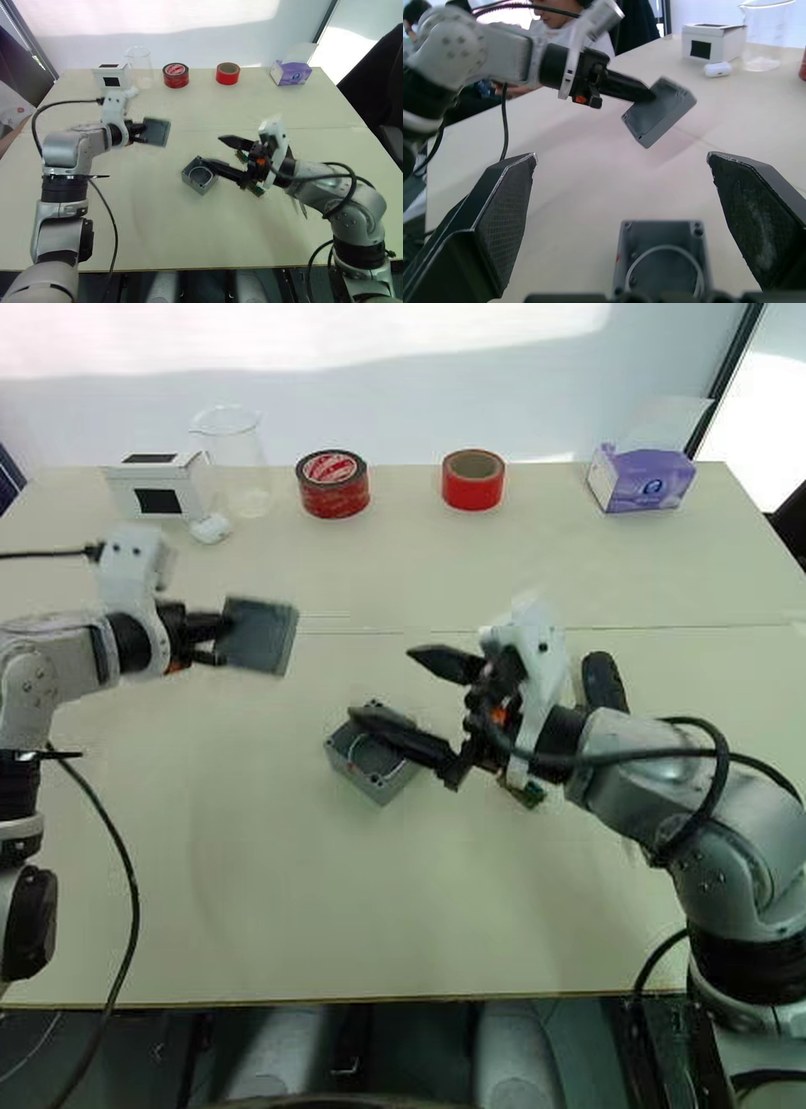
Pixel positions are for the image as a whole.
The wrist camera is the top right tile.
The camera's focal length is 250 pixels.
From where the picture was taken, the open box located at (x=663, y=259) is about 19.8 cm away.
The estimated distance from the open box located at (x=663, y=259) to the spot at (x=742, y=210) is 13.8 cm.
The distance from the camera to the lid located at (x=659, y=111) is 30.4 cm.
From the look of it, the spot at (x=692, y=224) is 20.5 cm from the camera.
